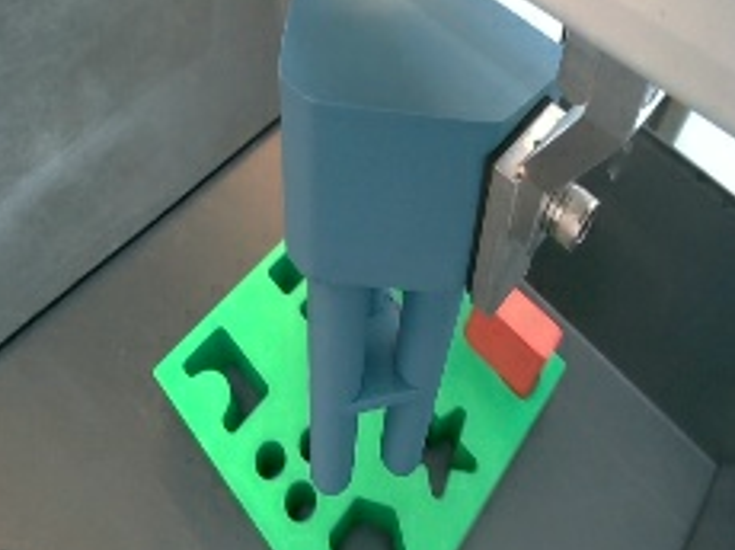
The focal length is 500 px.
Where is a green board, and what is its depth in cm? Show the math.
Pixel: (257, 433)
Opposite edges: (176, 348), (468, 526)
Size in the image = √((468 − 176)² + (526 − 348)²) = 342 px
Actual size ≈ 24.0 cm
Distance = focal length × actual size ÷ size in the image = 500 × 24.0 ÷ 342 = 35.1 cm
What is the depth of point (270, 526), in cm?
33.5
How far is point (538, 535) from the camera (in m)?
0.390
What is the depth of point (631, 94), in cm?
8.7
